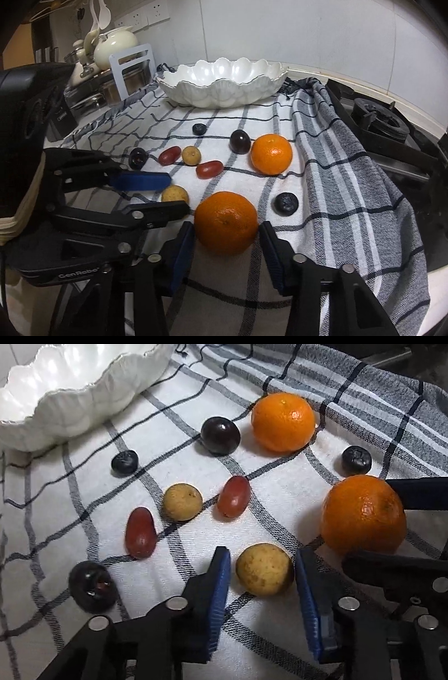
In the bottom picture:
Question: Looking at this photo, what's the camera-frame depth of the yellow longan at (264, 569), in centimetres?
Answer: 11.3 centimetres from the camera.

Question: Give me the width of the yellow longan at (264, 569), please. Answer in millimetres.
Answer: Maybe 26 millimetres.

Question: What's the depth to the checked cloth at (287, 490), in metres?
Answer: Approximately 0.169 metres.

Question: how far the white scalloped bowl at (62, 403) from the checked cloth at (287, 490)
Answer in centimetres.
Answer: I'd say 17.7 centimetres.

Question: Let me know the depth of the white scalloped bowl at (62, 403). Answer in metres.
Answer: It's 0.150 metres away.

